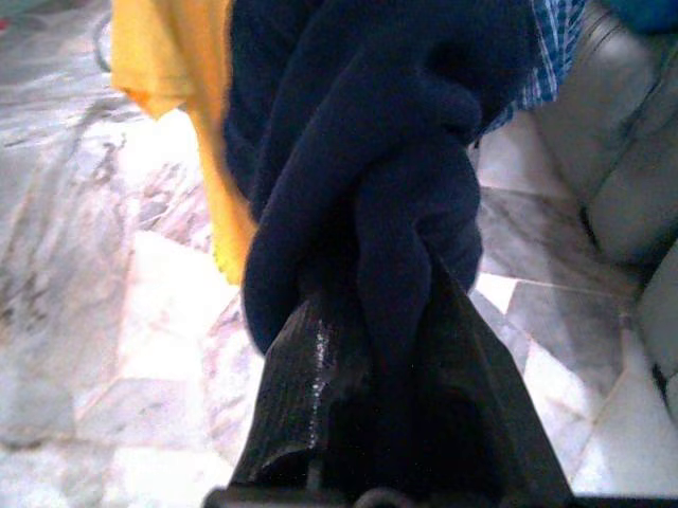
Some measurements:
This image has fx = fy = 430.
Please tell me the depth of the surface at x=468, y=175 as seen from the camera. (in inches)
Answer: Approximately 3.1 in
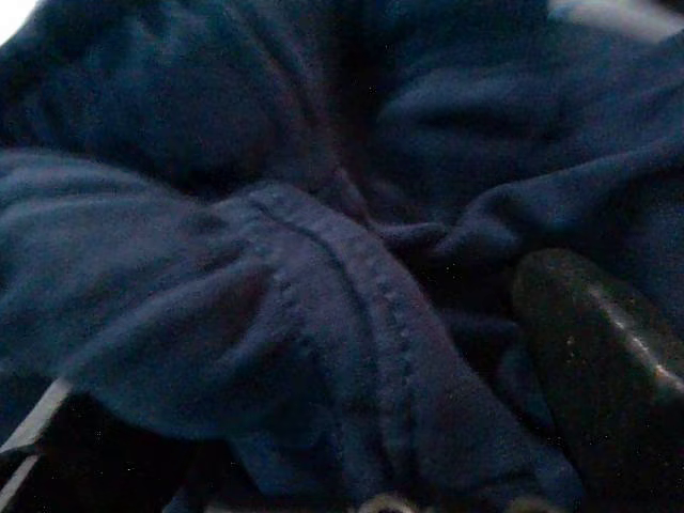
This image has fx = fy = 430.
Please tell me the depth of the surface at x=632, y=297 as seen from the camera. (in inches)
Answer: Approximately 2.8 in
